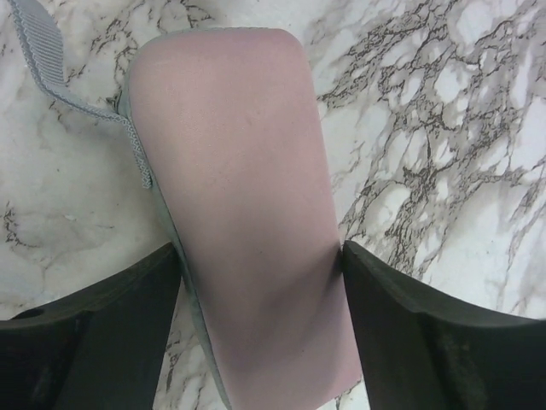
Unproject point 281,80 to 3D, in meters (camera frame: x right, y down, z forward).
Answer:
(0.002, -0.046, 0.121)

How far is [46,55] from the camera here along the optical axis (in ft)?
0.432

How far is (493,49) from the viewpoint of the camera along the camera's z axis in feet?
0.745

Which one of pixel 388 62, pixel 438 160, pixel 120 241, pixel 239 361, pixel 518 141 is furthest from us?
pixel 518 141

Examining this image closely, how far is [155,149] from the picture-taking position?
11.3cm

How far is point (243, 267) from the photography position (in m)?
0.125

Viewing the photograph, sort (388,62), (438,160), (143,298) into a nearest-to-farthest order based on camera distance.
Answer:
(143,298)
(388,62)
(438,160)

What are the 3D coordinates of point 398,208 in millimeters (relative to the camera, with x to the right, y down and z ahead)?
(80, 1, 216)

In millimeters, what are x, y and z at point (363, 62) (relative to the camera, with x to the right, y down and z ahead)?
(51, -82, 191)

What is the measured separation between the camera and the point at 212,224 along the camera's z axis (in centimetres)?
11.9

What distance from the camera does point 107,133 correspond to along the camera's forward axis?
0.484 ft

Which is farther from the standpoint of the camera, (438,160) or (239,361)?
(438,160)

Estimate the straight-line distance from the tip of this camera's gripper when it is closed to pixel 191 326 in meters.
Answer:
0.063

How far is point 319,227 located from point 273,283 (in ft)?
0.093

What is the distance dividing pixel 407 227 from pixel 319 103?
10.2 centimetres

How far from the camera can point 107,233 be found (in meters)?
0.153

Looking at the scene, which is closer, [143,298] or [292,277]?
[143,298]

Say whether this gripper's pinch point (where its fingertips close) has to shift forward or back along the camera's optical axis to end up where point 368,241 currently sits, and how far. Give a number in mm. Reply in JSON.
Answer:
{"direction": "forward", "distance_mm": 62}

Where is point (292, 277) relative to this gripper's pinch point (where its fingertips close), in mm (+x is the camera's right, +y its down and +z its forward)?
(13, 8, -17)

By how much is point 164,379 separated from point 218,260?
0.096m

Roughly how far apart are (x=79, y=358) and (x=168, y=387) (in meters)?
0.123

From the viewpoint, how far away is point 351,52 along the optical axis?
7.34 inches

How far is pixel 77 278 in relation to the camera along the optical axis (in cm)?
15.1

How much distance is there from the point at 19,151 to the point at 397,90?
0.197 m

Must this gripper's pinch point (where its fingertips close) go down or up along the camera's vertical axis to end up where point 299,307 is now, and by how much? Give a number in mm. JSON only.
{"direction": "down", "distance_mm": 21}

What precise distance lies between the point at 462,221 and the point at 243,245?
0.189 m

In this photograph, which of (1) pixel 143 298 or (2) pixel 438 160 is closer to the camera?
(1) pixel 143 298
